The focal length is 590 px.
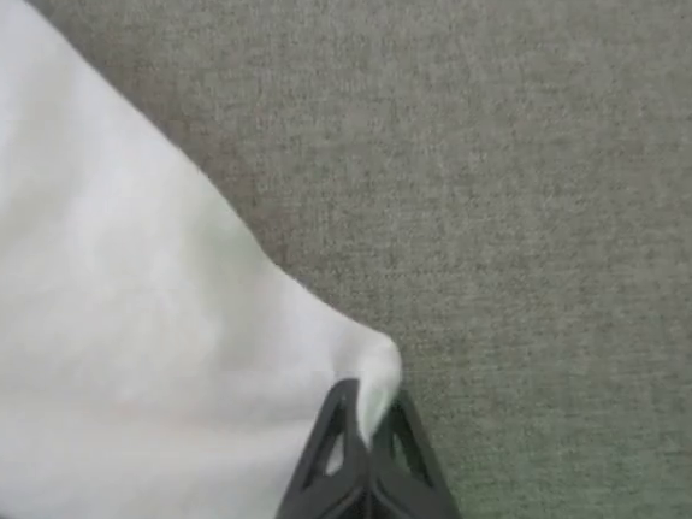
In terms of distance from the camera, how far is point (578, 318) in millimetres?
111

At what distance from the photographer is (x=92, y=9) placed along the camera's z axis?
0.498ft

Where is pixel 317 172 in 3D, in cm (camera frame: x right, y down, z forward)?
(-0.6, -1.8, 12.6)

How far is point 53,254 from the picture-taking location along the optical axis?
108 millimetres

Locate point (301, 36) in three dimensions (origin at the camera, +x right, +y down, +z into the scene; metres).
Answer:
(-0.010, -0.051, 0.144)

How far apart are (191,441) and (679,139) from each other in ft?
0.382

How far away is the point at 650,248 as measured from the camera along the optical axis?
0.117m

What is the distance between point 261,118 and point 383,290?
48 millimetres

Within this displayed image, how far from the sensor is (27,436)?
0.098 meters

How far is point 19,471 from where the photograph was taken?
0.096m

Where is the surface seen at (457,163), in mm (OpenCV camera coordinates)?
(23, -20, 126)

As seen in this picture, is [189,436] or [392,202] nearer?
[189,436]

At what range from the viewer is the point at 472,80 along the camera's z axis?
136mm

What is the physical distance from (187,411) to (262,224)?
4.0cm

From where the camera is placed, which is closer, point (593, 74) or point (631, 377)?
point (631, 377)

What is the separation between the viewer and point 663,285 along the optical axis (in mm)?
113

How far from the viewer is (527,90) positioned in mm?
134

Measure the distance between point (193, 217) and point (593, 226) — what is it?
7.8cm

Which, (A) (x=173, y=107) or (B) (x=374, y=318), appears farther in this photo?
(A) (x=173, y=107)

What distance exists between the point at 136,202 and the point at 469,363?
0.068 metres

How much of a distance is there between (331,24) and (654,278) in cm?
9.2
